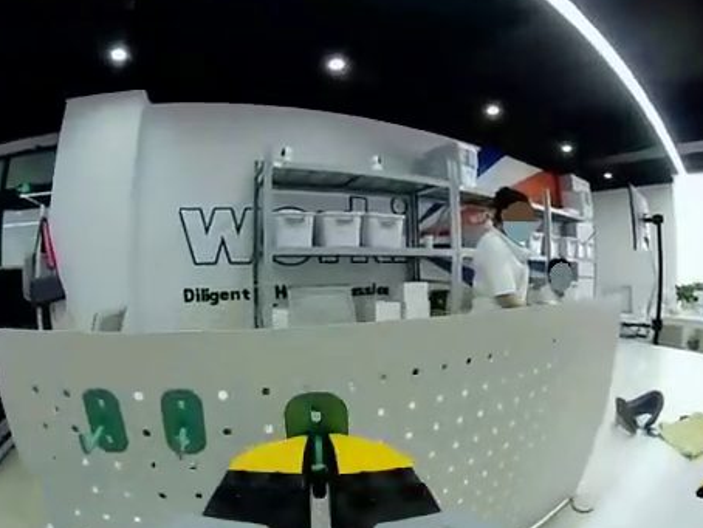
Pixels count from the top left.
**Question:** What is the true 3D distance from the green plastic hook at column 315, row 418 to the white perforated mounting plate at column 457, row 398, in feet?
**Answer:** 0.5 feet

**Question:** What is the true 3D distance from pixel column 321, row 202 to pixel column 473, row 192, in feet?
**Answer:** 4.5 feet

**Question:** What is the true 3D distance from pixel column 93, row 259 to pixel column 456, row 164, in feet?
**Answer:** 9.6 feet

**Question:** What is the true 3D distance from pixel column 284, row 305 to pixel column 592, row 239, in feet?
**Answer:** 14.0 feet

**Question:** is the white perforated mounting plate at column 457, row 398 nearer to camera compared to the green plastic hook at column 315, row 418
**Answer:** No

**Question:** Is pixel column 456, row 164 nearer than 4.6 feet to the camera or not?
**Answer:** No

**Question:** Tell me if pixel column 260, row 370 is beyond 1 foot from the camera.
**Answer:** No

